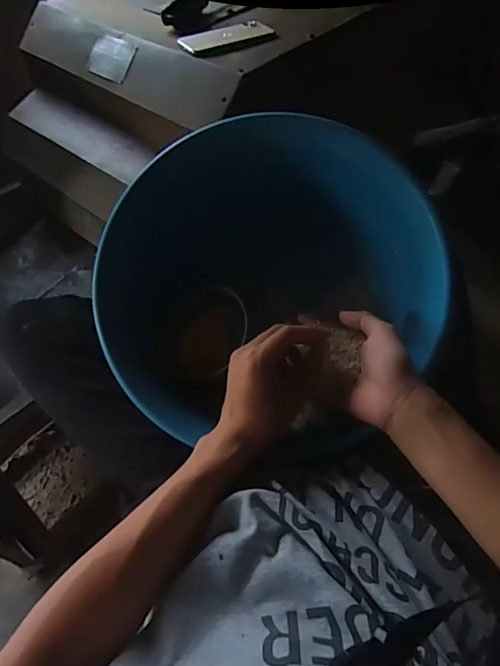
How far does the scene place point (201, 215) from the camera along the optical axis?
0.513 metres

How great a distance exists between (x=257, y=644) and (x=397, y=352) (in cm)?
26.3

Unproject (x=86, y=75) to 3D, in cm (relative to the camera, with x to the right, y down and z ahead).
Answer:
(-30.2, -47.8, 81.8)

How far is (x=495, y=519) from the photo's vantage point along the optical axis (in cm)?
35.2

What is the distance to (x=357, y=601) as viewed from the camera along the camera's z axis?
31.5cm

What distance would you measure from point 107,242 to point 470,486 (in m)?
0.430

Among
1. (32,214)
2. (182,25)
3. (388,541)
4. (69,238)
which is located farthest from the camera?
(32,214)

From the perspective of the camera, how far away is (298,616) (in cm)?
33.1

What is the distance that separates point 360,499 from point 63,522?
759 millimetres

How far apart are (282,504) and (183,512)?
0.284 ft

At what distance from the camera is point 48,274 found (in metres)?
0.969

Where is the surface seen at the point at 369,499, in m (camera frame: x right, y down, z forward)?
(0.106, 0.148, 0.393)

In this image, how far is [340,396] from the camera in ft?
1.521

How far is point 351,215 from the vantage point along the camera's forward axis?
542mm

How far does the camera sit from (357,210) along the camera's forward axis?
536 millimetres

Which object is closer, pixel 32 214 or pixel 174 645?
pixel 174 645

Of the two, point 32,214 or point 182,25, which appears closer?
point 182,25

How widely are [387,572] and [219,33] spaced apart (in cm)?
83.2

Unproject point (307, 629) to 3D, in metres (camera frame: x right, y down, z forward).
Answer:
(0.042, 0.215, 0.320)

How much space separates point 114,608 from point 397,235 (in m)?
0.455

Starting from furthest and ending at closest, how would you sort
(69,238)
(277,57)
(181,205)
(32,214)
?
(32,214) → (69,238) → (277,57) → (181,205)

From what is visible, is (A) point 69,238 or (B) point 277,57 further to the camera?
(A) point 69,238

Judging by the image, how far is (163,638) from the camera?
336 mm
